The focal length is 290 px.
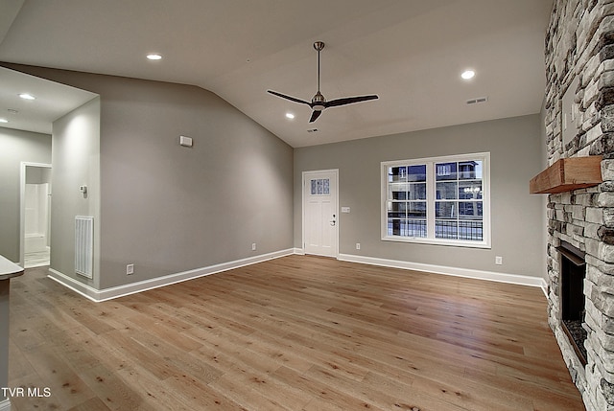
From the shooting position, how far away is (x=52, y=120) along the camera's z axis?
511 centimetres

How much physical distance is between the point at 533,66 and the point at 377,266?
408cm

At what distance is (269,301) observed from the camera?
3971 mm

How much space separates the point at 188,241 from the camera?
507cm

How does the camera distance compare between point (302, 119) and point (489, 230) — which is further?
point (302, 119)

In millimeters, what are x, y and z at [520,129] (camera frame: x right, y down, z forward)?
(3513, -1247, 4719)

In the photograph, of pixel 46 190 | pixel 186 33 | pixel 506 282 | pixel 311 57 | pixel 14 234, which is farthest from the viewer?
pixel 46 190

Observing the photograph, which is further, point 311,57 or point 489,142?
point 489,142

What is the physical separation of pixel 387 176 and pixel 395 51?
9.48ft

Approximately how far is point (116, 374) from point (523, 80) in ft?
18.4

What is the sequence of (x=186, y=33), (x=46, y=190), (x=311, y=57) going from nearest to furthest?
(x=186, y=33)
(x=311, y=57)
(x=46, y=190)

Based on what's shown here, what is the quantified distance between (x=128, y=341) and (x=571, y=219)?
405 cm

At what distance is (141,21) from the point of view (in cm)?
288

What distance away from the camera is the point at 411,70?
4004 mm

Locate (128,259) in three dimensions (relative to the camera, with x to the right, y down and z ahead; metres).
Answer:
(-2.67, 0.80, 4.29)

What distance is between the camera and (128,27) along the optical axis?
295 cm

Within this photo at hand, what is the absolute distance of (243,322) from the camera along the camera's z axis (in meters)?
3.27

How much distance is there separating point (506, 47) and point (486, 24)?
52 centimetres

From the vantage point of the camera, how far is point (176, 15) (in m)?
2.86

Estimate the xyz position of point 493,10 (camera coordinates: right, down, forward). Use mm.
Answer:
(1871, -1963, 2875)

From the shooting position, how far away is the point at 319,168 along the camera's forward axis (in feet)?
23.1

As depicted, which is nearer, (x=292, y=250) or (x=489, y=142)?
(x=489, y=142)

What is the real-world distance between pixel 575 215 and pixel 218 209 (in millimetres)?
5057
